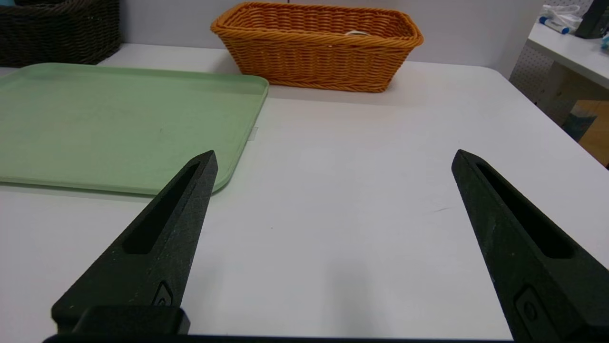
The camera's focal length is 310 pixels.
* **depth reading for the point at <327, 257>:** 23.5 centimetres
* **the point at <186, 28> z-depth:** 59.5 centimetres
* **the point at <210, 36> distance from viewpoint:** 60.1 centimetres
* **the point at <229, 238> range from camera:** 24.5 centimetres
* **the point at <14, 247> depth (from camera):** 23.1 centimetres
